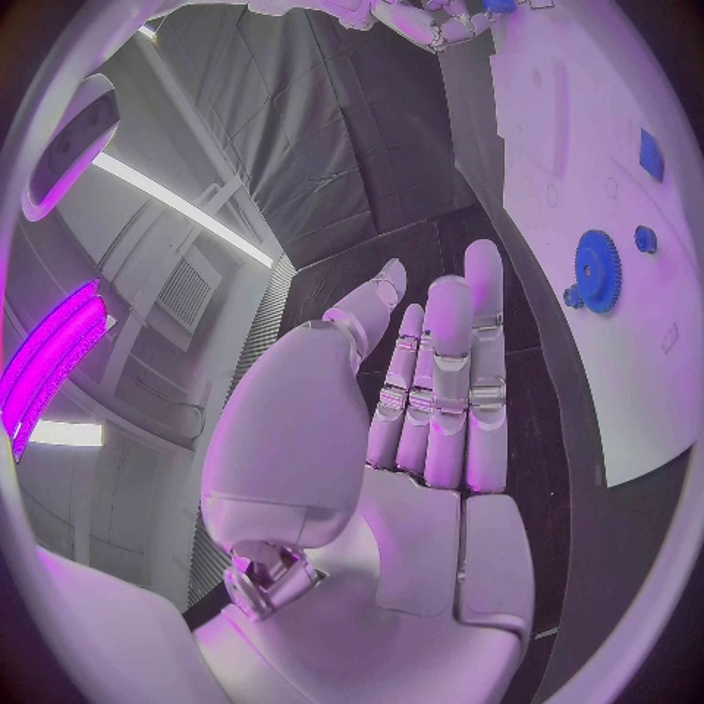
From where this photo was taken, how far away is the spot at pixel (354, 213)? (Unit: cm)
It's about 112.0 cm away.
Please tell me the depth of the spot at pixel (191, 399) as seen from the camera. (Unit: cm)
It's 122.4 cm away.
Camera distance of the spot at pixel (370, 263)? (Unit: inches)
The camera is 43.8 in from the spot at pixel (370, 263).
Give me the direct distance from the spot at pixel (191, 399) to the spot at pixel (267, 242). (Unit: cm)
roughly 168.3 cm
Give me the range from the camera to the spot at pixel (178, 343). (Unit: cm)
That's 120.8 cm.
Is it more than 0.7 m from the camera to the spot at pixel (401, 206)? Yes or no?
Yes.
